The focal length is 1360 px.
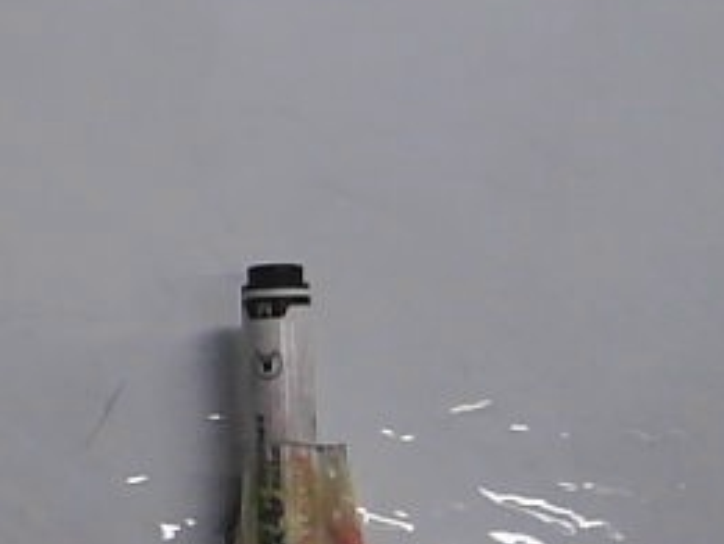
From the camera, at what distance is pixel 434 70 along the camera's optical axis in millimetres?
340

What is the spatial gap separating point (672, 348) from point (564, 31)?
81 millimetres

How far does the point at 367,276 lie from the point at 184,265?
44 millimetres

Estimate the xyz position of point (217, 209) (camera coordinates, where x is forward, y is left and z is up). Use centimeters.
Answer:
(32.3, 3.4, 1.5)

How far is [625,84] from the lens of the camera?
350 mm

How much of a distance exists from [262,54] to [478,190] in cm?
6.2

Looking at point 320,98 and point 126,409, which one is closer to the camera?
point 126,409

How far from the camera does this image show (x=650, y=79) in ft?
1.152

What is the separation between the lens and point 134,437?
1.023ft

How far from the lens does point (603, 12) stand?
35.1 cm

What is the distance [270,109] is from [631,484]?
0.405ft

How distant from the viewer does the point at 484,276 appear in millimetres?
336

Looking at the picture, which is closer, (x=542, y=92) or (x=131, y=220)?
(x=131, y=220)

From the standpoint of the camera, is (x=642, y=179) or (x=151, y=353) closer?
(x=151, y=353)

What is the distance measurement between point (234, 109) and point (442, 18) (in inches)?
2.24

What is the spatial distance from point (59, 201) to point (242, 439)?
7.0 centimetres

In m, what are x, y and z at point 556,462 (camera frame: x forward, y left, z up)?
(0.333, -0.045, -0.045)

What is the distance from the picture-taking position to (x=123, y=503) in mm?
309

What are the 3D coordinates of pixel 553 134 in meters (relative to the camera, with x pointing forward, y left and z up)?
(0.344, -0.046, 0.034)

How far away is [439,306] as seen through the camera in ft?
1.090

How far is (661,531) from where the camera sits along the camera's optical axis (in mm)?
337
